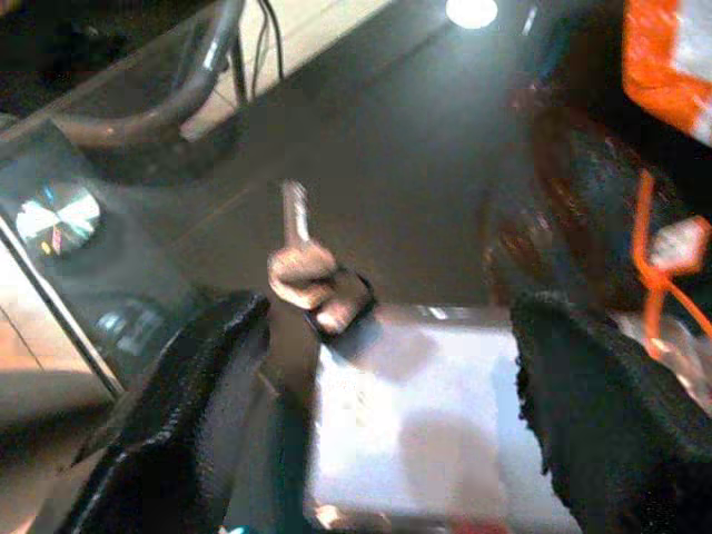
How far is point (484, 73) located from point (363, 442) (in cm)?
15.4

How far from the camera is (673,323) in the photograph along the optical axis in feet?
0.456

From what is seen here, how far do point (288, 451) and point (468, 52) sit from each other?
17.4 cm

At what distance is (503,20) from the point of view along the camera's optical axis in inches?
8.02

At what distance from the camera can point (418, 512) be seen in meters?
0.116

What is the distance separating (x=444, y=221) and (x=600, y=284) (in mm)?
55

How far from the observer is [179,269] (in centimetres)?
16.2

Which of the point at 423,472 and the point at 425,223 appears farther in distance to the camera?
the point at 425,223

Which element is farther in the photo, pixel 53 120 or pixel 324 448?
pixel 53 120

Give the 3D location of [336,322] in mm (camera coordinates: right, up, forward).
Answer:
(-5, -17, 126)

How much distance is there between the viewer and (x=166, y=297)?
158mm

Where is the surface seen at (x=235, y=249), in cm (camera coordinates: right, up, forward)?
(-4.4, 0.4, 16.3)

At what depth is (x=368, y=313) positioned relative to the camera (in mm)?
134

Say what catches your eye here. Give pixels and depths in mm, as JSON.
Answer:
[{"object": "pale flat tag", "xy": [418, 412], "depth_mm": 125}]

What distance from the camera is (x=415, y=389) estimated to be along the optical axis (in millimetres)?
127

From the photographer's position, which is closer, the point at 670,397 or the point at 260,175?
the point at 670,397

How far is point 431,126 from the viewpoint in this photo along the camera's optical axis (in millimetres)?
180

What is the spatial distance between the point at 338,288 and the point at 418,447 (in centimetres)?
4.9
